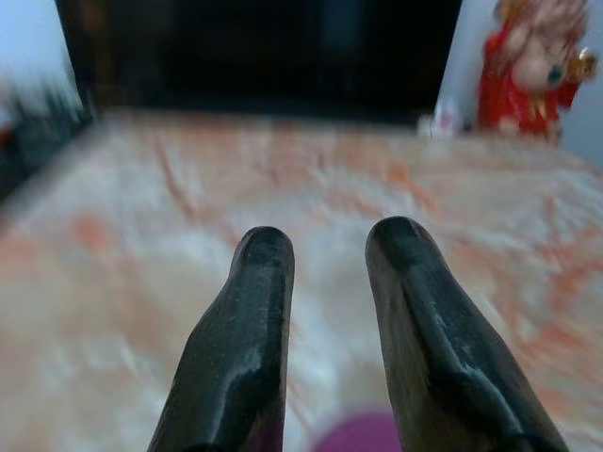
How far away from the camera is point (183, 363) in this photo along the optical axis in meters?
0.062

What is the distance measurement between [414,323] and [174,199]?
0.466 metres

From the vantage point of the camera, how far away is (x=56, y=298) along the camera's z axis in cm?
33.4

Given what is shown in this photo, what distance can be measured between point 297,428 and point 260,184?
13.90 inches

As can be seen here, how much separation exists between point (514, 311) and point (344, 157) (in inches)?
14.40

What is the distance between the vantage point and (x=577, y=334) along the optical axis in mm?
329

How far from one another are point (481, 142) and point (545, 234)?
42.0cm

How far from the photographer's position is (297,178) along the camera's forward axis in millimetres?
558

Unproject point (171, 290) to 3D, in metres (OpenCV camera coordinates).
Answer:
(-0.121, 0.059, 0.350)

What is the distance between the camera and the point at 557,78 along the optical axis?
1.033 m

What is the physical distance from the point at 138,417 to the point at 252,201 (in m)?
0.296

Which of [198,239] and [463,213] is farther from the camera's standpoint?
[463,213]

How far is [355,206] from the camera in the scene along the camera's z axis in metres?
0.495

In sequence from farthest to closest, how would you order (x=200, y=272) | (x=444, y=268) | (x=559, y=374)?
(x=200, y=272), (x=559, y=374), (x=444, y=268)

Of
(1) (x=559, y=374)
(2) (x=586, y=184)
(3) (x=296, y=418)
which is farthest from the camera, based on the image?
(2) (x=586, y=184)

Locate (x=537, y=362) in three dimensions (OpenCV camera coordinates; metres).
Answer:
(0.188, 0.109, 0.303)

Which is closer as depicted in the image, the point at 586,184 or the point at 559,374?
the point at 559,374

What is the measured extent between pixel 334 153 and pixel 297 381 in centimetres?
44.8

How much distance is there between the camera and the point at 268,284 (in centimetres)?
7.4

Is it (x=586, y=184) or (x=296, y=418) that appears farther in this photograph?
(x=586, y=184)

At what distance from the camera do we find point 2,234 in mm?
409

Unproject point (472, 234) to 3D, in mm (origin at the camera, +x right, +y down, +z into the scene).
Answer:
(203, 11, 455)

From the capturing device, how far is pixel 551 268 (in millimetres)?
409
